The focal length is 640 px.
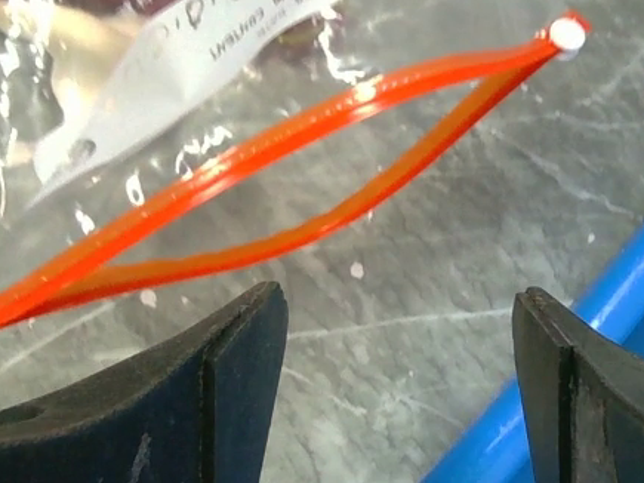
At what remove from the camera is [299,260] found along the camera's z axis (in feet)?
1.025

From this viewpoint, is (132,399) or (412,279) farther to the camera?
(412,279)

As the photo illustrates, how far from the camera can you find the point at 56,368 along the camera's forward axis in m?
0.290

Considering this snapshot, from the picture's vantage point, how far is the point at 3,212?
303 millimetres

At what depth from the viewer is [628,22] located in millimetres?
371

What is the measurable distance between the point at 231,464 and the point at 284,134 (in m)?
0.108

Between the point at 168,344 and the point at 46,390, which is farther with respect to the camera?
the point at 46,390

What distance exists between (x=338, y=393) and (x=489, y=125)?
0.163 meters

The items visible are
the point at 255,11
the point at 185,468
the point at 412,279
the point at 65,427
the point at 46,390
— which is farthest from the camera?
the point at 412,279

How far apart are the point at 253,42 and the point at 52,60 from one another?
0.143 meters

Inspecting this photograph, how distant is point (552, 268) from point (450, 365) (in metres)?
0.077

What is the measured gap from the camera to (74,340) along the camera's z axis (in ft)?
0.962

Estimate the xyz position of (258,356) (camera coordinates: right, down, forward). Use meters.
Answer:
(-0.012, 0.023, 0.131)

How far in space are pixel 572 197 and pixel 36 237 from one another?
0.865 feet

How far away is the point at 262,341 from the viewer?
5.31 inches

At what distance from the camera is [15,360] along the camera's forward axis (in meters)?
0.289

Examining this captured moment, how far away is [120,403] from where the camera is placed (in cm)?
8.4

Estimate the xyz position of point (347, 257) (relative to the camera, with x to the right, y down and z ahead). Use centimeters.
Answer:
(1.3, 0.7, 31.5)

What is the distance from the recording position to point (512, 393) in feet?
0.616

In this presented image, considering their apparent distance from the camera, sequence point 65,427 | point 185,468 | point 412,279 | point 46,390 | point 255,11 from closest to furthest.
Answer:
point 65,427, point 185,468, point 255,11, point 46,390, point 412,279

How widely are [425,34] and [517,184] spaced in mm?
98

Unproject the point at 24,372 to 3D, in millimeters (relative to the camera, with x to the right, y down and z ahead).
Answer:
(-121, 54, 288)

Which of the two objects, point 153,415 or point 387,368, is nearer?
point 153,415
